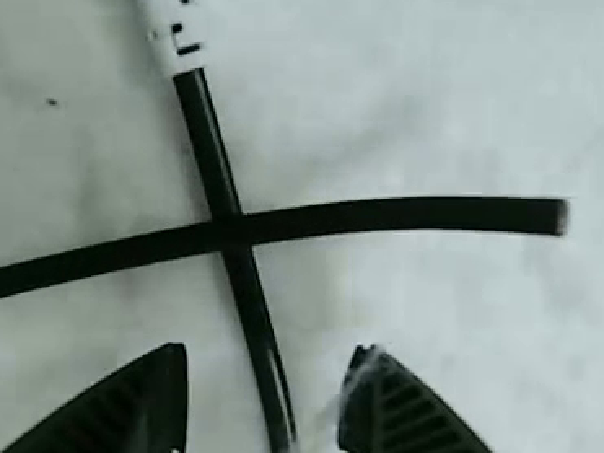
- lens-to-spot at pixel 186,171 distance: 132mm
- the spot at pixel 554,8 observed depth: 138mm
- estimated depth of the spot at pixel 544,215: 143mm
